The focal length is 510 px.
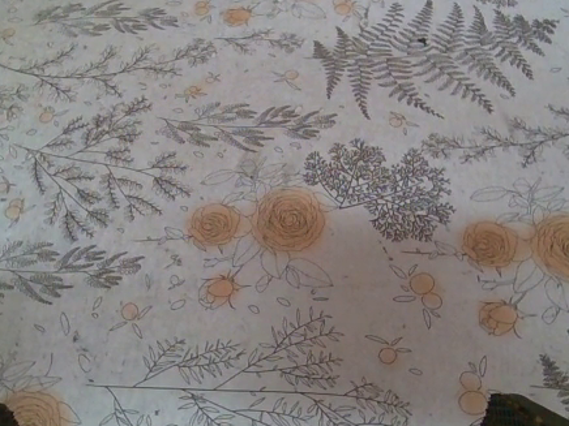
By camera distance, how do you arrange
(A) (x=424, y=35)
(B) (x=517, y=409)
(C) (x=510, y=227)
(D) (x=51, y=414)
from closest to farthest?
(B) (x=517, y=409), (D) (x=51, y=414), (C) (x=510, y=227), (A) (x=424, y=35)

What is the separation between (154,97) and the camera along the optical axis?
32.5 centimetres

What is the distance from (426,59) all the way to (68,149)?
231 mm

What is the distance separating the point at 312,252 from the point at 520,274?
105mm

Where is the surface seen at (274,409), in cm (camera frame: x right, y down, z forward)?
(-0.5, 9.2, 23.2)

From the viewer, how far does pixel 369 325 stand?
25.2 cm

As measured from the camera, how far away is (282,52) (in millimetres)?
342

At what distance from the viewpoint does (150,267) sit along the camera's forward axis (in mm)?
268

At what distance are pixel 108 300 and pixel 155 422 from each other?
0.069 meters

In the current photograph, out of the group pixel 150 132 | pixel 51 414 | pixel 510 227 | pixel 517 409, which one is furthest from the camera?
pixel 150 132

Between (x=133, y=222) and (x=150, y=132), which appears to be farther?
(x=150, y=132)

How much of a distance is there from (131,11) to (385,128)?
201 millimetres

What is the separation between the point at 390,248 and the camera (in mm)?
272

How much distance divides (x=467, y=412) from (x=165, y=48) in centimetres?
28.4

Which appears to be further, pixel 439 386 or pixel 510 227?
pixel 510 227

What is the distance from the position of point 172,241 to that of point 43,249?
0.241 ft

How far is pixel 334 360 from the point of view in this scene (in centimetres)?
24.3

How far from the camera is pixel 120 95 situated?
32.7 cm

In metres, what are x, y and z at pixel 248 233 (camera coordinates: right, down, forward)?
(-0.020, 0.012, 0.277)

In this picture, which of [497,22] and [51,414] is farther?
[497,22]

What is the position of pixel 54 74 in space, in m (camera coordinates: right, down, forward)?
(-0.155, -0.093, 0.337)

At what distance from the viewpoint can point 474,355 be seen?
244 millimetres

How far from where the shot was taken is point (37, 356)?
244mm
